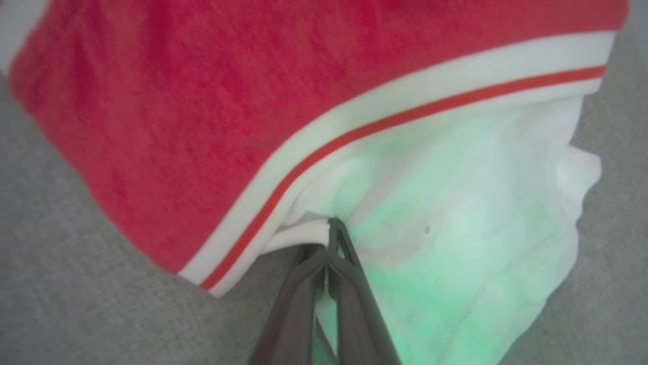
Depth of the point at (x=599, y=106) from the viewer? 4.5 in or so.
